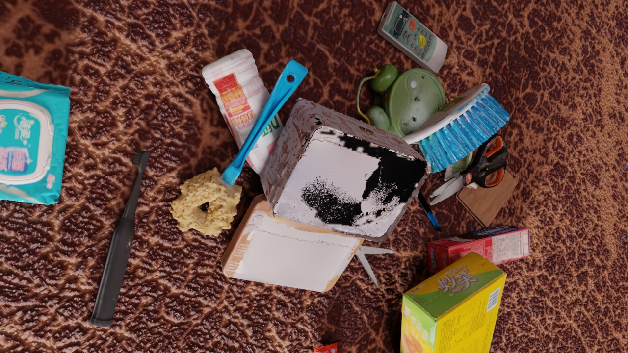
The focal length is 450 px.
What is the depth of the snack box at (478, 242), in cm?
81.5
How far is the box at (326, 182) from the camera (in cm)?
58.7
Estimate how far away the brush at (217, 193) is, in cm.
55.0
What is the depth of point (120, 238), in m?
0.527
